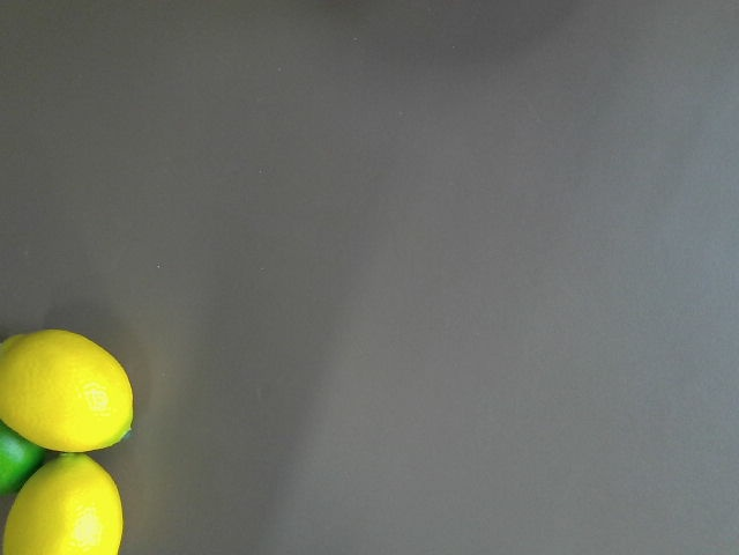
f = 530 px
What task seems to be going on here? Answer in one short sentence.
No action is clearly under way, but the robot may be about to pick up or sort the fruit.

How long would a straight line from the surface at [665, 101] to the surface at [203, 72] be?
30.3 centimeters

How far is the surface at [547, 164] located from the lemons at [62, 389]?
33.2 centimeters

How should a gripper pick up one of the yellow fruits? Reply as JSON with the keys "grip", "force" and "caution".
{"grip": "close around the widest part of the fruit", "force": "gentle but firm enough to stop it slipping", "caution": "avoid knocking the neighbouring fruit, which could roll"}

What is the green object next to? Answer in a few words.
Next to the yellow lemons.

How far is the surface at [261, 206] from where the picture was taken?
36.0 centimeters

